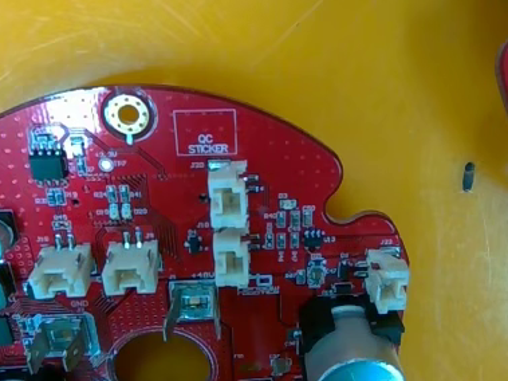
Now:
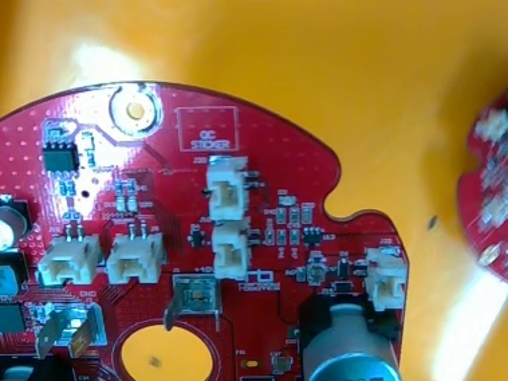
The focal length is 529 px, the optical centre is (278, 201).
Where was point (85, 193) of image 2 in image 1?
moved
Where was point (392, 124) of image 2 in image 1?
out of view
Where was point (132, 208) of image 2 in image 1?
moved
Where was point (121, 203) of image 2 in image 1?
moved
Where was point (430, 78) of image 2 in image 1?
out of view
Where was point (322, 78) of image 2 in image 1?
out of view
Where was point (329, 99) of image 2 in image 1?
out of view
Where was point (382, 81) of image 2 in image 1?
out of view
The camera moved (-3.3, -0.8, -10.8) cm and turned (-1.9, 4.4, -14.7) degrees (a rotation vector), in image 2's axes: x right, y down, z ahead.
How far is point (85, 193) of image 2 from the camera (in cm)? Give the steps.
Match in image 1: it moved, so can't triangulate
Depth: about 10.1 cm
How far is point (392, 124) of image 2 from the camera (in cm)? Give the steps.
Match in image 1: out of view, so can't triangulate
Depth: about 19.7 cm
